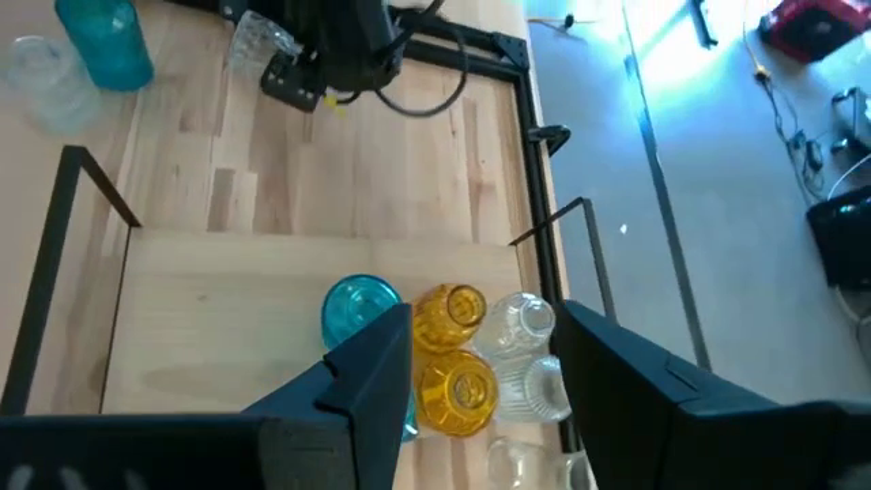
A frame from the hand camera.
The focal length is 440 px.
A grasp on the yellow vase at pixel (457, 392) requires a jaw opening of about 2.6 in.
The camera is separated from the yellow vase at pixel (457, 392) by 14.1 in.
